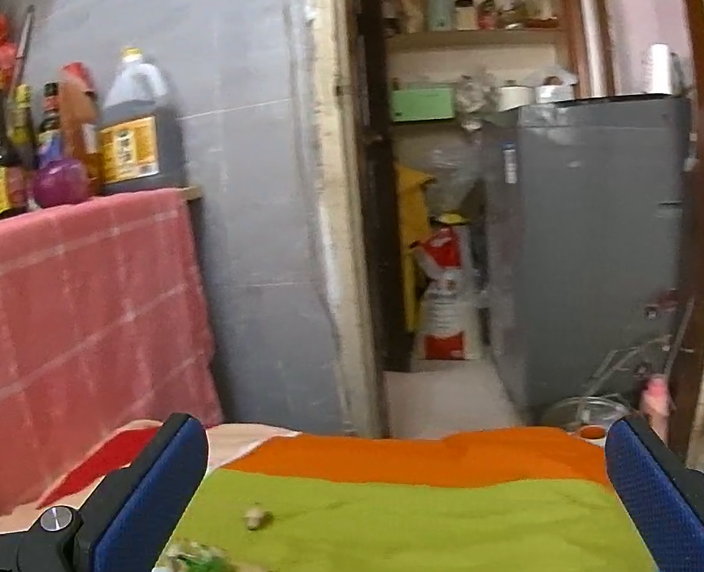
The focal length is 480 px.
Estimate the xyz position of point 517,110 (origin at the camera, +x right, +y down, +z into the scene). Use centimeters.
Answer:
(37.4, -40.3, 99.5)

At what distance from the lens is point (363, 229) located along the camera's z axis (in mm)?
821

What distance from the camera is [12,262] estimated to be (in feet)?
1.223

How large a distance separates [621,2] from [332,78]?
132.3 cm

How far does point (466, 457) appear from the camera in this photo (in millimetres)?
378

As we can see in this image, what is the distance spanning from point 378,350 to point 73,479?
2.050 feet

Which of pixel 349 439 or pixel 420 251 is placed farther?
pixel 420 251

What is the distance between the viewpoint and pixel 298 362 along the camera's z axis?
32.72 inches

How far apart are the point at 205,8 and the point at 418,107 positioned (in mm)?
1201

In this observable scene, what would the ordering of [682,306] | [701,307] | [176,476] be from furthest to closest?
[682,306]
[701,307]
[176,476]

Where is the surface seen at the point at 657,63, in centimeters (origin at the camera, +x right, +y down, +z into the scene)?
(75.9, -56.8, 92.8)

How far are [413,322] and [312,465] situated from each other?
1.380 metres

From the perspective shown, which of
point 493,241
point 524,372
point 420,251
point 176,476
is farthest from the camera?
point 420,251

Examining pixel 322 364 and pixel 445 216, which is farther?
pixel 445 216

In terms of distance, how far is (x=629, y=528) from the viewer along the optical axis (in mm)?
263

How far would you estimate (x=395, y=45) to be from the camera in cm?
185.0

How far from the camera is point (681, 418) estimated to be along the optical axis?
33.26 inches

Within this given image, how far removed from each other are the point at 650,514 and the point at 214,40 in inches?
32.66

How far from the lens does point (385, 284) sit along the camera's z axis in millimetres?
1625

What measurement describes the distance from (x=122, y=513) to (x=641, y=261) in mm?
1226

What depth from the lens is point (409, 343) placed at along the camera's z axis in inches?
68.27

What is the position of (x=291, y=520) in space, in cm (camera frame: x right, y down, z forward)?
(-5.0, 17.9, 33.4)

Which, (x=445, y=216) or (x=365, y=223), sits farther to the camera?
(x=445, y=216)
